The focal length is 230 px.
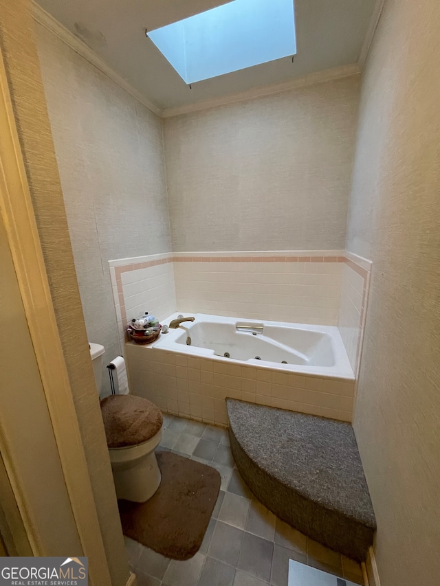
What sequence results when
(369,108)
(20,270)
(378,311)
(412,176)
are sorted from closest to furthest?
(20,270), (412,176), (378,311), (369,108)

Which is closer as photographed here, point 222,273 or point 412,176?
point 412,176

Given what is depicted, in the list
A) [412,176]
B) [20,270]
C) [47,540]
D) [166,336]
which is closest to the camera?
[20,270]

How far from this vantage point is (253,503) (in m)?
1.16

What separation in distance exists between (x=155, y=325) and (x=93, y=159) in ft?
4.00

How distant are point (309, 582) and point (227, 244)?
2.04 meters

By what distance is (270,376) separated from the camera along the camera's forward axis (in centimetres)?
144

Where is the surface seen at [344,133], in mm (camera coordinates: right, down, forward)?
(925, -1189, 1684)

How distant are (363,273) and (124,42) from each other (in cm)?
189

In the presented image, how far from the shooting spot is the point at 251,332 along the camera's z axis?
2.08m

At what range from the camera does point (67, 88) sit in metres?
1.28

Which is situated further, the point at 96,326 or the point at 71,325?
the point at 96,326

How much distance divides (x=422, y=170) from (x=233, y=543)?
5.27 ft

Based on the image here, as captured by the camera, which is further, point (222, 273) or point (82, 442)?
point (222, 273)

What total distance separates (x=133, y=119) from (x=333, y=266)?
6.48ft

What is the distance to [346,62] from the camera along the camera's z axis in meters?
1.54

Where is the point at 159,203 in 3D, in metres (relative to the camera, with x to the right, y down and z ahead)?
(-0.56, -0.84, 2.12)

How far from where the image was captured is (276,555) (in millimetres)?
964

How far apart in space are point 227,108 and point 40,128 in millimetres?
1894

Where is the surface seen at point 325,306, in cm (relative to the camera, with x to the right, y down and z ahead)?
(92, 11, 197)

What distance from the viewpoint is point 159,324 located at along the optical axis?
1973mm

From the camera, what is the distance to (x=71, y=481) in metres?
0.60

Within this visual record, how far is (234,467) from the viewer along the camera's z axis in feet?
4.43
